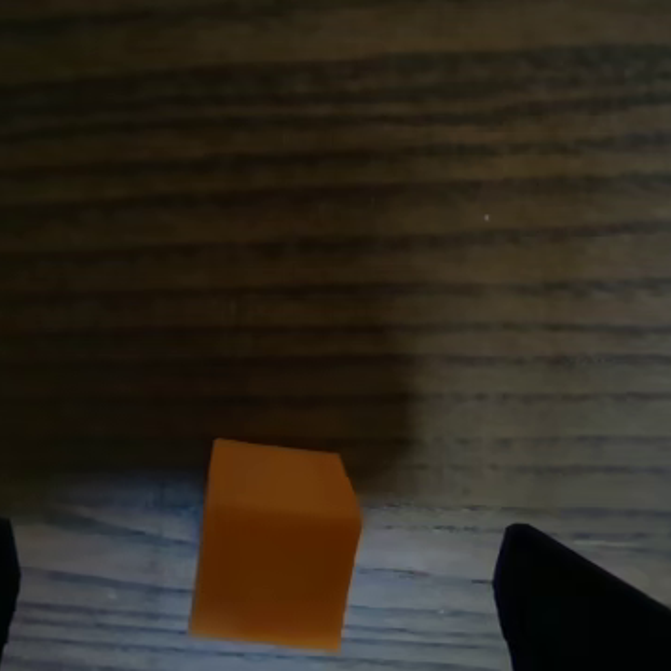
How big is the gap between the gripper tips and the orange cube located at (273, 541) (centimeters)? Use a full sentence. The orange cube located at (273, 541) sits 0.4 centimeters from the gripper's fingertips.
